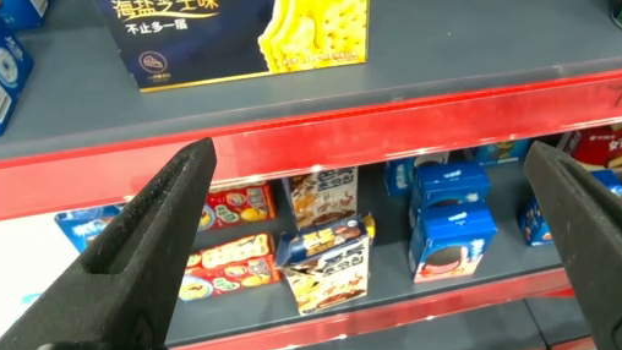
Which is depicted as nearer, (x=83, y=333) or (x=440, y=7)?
(x=83, y=333)

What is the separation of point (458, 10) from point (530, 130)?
119 mm

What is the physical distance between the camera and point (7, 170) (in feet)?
0.835

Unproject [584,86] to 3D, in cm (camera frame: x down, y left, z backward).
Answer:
(-6.2, -19.1, -26.4)

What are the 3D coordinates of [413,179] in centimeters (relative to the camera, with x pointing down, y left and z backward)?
(0.7, -16.6, -63.6)

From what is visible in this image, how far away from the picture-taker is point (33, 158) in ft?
0.839

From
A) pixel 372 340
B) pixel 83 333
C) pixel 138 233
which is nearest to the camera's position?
pixel 83 333

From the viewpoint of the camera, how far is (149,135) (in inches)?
10.57

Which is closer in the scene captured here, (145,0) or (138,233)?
(138,233)

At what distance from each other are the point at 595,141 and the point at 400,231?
34.8 cm

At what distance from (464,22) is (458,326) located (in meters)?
0.806

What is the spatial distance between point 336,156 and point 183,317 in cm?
42.6

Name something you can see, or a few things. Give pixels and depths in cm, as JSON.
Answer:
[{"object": "cracker box", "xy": [241, 18], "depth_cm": 25.3}]

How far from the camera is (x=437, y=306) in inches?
23.11

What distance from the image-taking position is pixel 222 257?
0.557m

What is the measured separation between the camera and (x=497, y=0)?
330 mm

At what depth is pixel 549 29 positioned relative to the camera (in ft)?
0.990

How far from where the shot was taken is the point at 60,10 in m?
0.348
